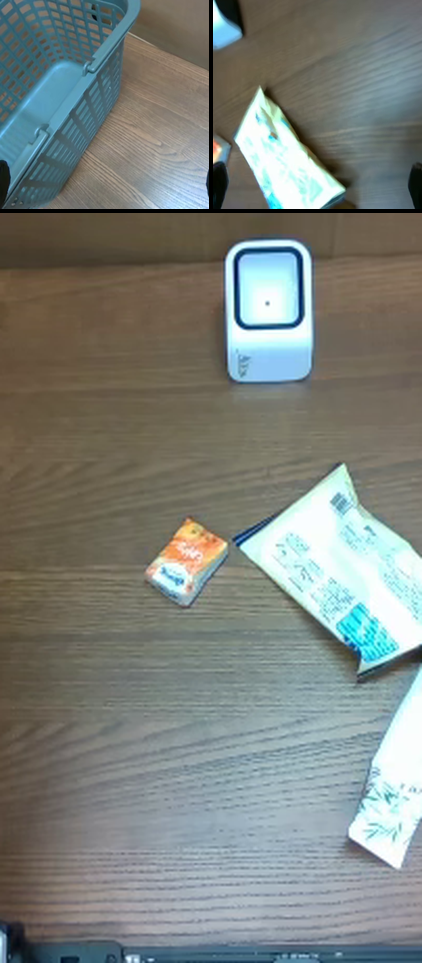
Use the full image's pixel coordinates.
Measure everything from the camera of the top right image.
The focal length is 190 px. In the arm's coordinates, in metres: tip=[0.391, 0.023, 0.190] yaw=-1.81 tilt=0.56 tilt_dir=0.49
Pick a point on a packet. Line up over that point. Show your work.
Packet: pixel (286, 156)
Going straight down, the gripper lands at: (369, 125)
Gap right in the picture ~ -0.124 m
Gap up in the picture ~ -0.055 m
Picture right, in the arm's axes = (cos(yaw), sin(yaw)) = (cos(-1.81), sin(-1.81)) = (-0.237, -0.972)
Picture up, in the arm's axes = (-sin(yaw), cos(yaw)) = (0.972, -0.237)
Move = gap right * picture right + gap up * picture up = -0.124 * (-0.237, -0.972) + (-0.055) * (0.972, -0.237) = (-0.024, 0.134) m
Target = tip + move = (0.391, 0.023) + (-0.024, 0.134) = (0.367, 0.157) m
Length of the move = sqrt((-0.024)**2 + 0.134**2) = 0.136 m
Lined up before moving (within 0.02 m)? 0.136 >= 0.02, so no
